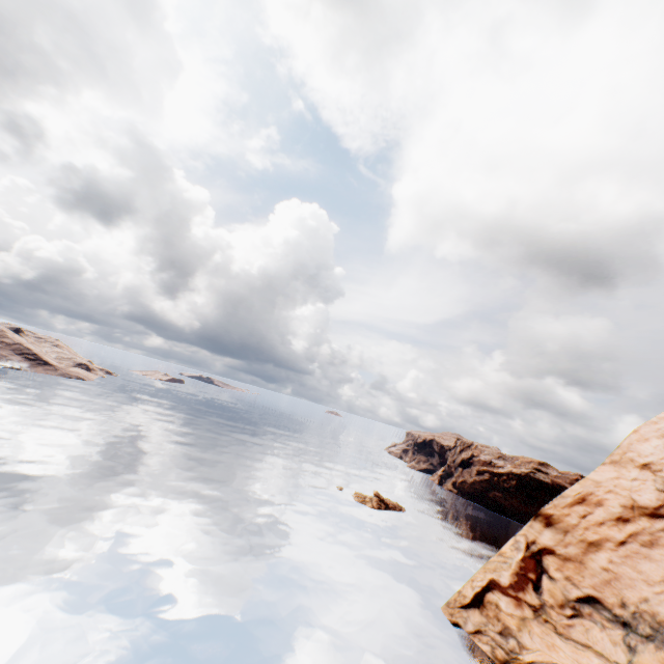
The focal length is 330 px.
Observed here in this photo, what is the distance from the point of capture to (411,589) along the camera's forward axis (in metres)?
35.2

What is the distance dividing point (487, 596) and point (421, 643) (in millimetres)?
9147

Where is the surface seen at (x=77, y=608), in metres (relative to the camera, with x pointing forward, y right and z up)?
(21.34, -16.37, -17.78)

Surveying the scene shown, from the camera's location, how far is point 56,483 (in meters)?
36.6

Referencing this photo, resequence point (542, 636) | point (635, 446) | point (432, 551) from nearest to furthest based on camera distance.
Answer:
point (542, 636) → point (635, 446) → point (432, 551)

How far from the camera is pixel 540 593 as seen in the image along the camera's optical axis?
34156 millimetres

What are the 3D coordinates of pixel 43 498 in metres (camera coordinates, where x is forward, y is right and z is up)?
(33.03, -28.75, -16.57)

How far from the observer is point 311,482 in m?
64.9

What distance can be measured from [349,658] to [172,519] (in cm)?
2249

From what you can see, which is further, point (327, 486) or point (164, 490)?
point (327, 486)

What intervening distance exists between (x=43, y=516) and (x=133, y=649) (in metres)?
18.0

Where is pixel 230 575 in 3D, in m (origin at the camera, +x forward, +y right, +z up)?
(29.20, -8.90, -21.40)

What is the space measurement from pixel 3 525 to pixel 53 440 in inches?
1032

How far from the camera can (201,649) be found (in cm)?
2091

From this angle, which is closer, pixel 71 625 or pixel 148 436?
pixel 71 625

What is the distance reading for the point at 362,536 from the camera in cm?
4566

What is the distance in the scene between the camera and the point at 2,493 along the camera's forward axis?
31953mm

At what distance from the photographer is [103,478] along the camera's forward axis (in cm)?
4109

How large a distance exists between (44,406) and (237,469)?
41925mm

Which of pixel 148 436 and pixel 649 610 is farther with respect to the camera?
pixel 148 436

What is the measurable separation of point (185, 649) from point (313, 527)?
25371 millimetres

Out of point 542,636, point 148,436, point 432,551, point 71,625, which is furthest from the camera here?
point 148,436

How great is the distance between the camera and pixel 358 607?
97.5ft
